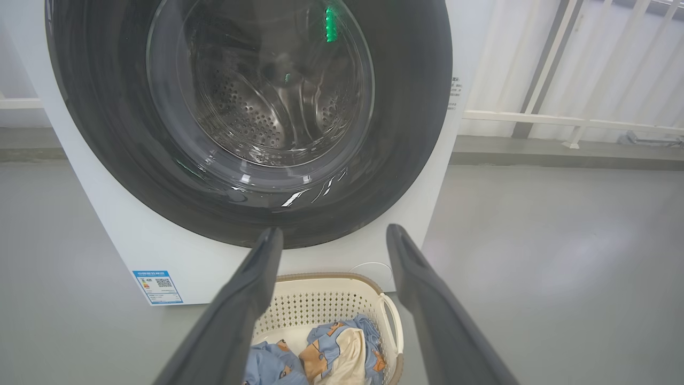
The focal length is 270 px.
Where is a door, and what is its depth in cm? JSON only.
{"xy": [417, 133], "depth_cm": 36.1}
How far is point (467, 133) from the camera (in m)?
1.390
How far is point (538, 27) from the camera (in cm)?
105.6
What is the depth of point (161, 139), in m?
0.359
